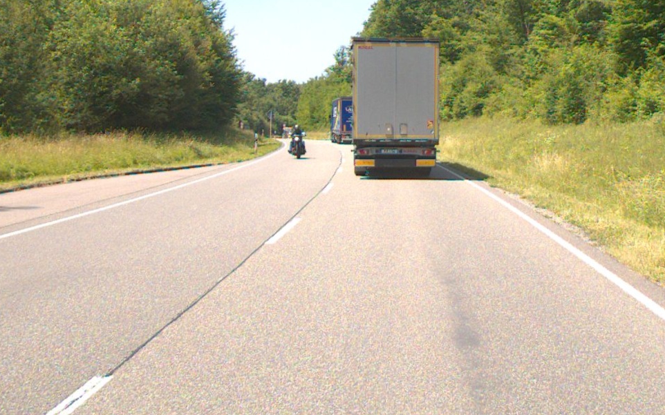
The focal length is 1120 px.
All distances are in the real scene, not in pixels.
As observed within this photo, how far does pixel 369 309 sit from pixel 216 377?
2.64 metres

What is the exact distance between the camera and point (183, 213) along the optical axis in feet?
65.7

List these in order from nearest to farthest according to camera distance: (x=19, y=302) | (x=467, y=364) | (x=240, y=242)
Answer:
1. (x=467, y=364)
2. (x=19, y=302)
3. (x=240, y=242)

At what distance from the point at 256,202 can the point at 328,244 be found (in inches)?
323

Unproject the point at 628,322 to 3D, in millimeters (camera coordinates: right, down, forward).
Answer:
(2358, 881, 8820)

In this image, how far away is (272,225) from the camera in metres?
17.7

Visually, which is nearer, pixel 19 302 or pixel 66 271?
pixel 19 302

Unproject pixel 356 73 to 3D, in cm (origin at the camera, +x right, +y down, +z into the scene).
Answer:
(67, -363, 3163)

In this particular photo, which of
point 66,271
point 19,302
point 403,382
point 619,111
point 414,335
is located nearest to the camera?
point 403,382

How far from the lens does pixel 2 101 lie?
47501 millimetres

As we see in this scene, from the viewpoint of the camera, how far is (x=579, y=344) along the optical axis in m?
7.98

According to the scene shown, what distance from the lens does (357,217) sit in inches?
754

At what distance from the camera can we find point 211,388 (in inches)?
265

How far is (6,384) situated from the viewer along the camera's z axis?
6942mm

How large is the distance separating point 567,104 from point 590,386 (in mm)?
51900

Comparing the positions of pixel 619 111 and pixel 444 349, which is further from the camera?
pixel 619 111

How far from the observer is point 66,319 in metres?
9.16

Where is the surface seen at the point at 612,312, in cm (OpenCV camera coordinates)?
(237, 85, 936)

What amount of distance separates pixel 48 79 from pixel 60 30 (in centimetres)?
596

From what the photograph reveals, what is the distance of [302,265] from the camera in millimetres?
12540

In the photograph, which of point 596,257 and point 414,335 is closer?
point 414,335

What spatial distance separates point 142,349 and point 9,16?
42819 mm

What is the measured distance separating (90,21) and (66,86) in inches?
163
